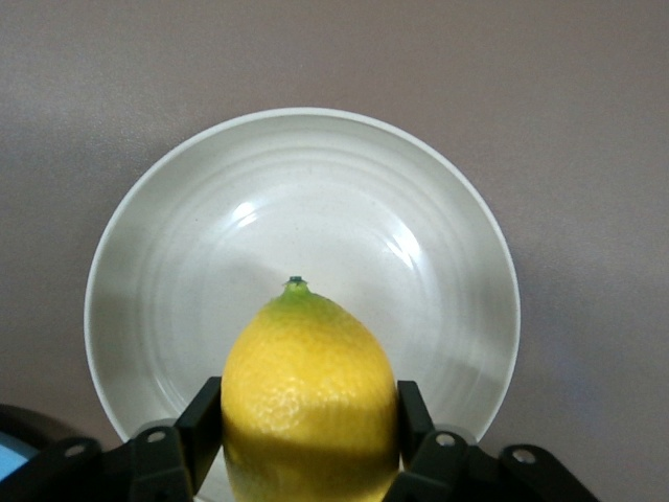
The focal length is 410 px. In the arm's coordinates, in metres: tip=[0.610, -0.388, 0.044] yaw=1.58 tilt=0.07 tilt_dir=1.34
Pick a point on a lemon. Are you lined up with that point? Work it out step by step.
Lemon: pixel (309, 394)
Where the gripper would land: (312, 408)
Error right in the picture ~ 0.000 m
Error up in the picture ~ 0.024 m
Picture right, in the arm's axes = (cos(yaw), sin(yaw)) = (cos(1.58), sin(1.58)) = (-0.009, 1.000)
Picture up, in the arm's axes = (-sin(yaw), cos(yaw)) = (-1.000, -0.009)
Move = error right * picture right + error up * picture up = 0.000 * (-0.009, 1.000) + 0.024 * (-1.000, -0.009) = (-0.024, 0.000) m
Goal = tip + move = (0.610, -0.388) + (-0.024, 0.000) = (0.586, -0.388) m
Length of the move = sqrt((-0.024)**2 + 0.000**2) = 0.024 m
Lined up (within 0.02 m)? 0.024 >= 0.02, so no
